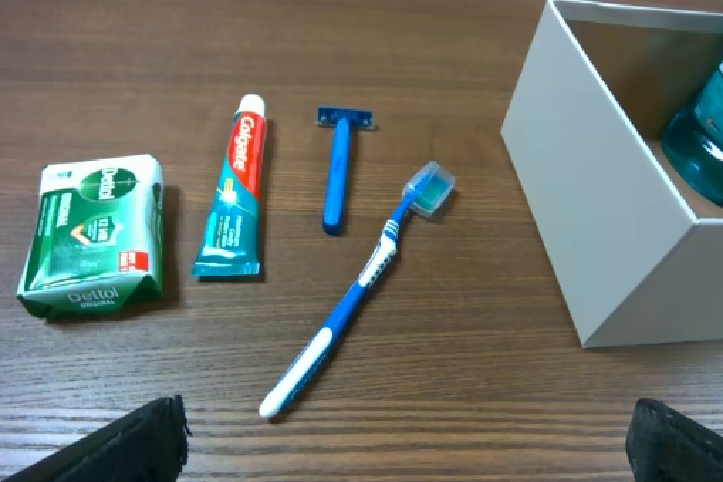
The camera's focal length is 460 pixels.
Input: If the toothpaste tube at column 227, row 255 were slid sideways to the nearer side edge of the photo, which edge would it reach, right or left?
Output: left
Input: Numbering the items starting from the image's left edge, which gets number 1, the toothpaste tube at column 227, row 255 or the green soap pack at column 94, row 256?
Output: the green soap pack
Input: If this image were projected onto a see-through screen, is the box at column 682, row 269 on the left or right for viewers behind the screen?
Output: left
Input: With the camera looking straight north, which compass direction, east or west, leads from the green soap pack at column 94, row 256 toward the blue razor at column 341, row 118?
Output: east
